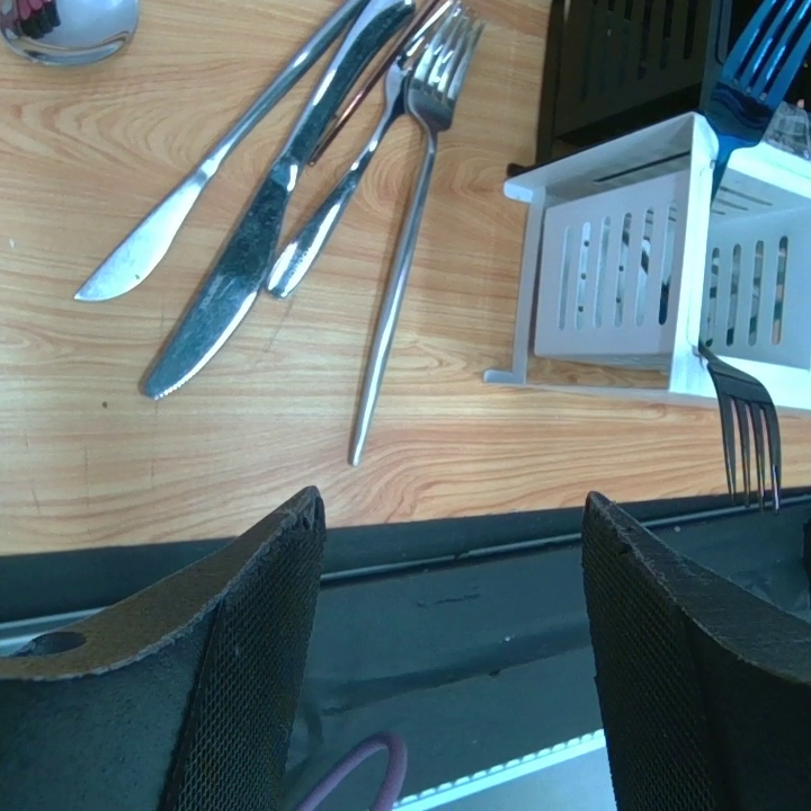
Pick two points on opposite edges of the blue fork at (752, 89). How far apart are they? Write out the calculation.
Physical size ≈ 2.5 cm
Edge pixels: (720, 73), (780, 104)
Apparent size = √((780 − 720)² + (104 − 73)²) = 68 px
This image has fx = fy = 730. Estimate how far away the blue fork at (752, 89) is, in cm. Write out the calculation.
Distance from the camera = focal length × physical size ÷ apparent size = 730 × 2.5 ÷ 68 = 26.8 cm
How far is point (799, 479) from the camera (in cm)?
54.1
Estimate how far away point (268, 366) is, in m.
0.332
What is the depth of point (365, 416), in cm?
35.4
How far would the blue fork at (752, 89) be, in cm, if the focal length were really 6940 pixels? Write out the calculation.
Distance from the camera = focal length × physical size ÷ apparent size = 6940 × 2.5 ÷ 68 = 255.1 cm
